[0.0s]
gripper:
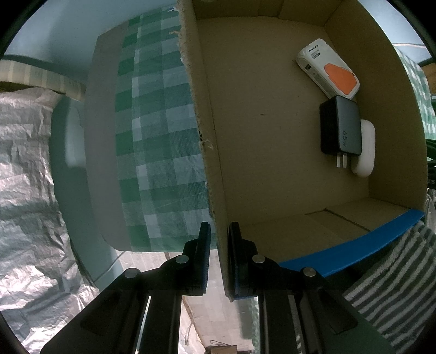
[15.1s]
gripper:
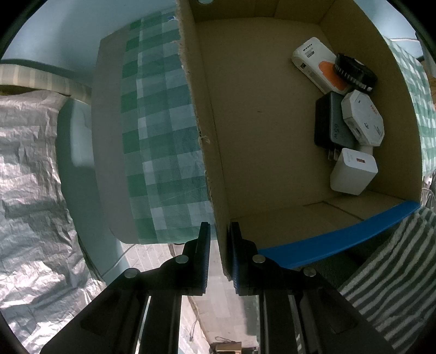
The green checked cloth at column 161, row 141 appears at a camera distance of 8 inches.
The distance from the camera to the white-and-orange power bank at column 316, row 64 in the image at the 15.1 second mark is 6 inches.
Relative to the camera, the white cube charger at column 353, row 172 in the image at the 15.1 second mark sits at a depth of 5 inches.
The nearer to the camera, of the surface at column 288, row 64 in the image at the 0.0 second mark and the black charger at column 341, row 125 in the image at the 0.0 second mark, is the black charger at column 341, row 125 in the image at the 0.0 second mark.
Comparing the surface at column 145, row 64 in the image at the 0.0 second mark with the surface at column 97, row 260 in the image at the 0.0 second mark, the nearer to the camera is the surface at column 145, row 64 in the image at the 0.0 second mark.
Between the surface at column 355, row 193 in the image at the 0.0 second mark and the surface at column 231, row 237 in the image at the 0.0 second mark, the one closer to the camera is the surface at column 231, row 237 in the image at the 0.0 second mark.
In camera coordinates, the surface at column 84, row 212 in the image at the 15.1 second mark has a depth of 12 inches.
